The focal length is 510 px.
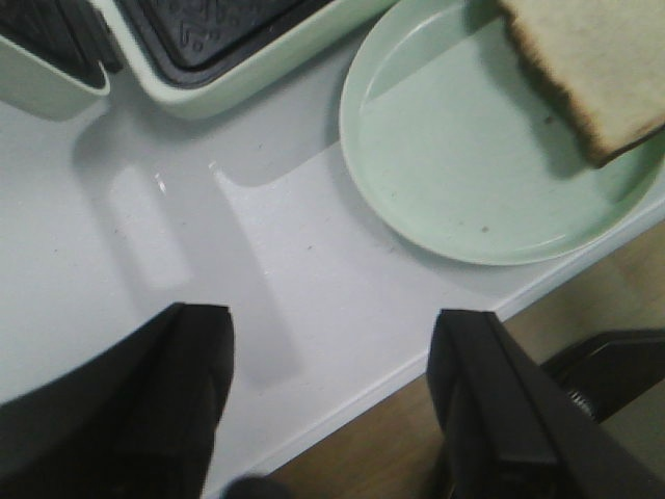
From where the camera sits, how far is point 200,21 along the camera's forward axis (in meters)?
0.30

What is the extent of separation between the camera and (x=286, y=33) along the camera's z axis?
286 mm

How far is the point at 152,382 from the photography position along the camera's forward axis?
0.09 meters

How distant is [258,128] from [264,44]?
6.7 cm

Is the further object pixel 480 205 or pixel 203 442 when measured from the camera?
pixel 480 205

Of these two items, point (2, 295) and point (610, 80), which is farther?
point (2, 295)

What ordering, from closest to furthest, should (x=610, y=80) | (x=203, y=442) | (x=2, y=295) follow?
(x=203, y=442), (x=610, y=80), (x=2, y=295)

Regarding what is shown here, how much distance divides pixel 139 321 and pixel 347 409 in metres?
0.14

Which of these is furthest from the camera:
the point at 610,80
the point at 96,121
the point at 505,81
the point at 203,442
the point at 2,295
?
the point at 96,121

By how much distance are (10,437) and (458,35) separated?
0.33 metres

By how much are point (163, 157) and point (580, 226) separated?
26.4 centimetres

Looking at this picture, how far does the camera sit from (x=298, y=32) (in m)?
0.29

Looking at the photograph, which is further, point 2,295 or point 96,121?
point 96,121

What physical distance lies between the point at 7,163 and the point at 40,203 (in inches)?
1.72

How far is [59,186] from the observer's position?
354 millimetres

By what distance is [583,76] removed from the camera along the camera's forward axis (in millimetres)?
276

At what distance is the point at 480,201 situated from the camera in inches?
11.81

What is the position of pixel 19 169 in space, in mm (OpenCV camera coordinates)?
(-222, -40, 363)

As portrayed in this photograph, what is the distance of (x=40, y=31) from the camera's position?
0.756ft

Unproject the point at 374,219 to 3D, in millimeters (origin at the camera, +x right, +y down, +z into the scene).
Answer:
(25, -4, 312)

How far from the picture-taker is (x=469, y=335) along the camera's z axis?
0.10m

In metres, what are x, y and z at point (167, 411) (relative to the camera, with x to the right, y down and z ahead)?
(-0.026, 0.029, 0.080)
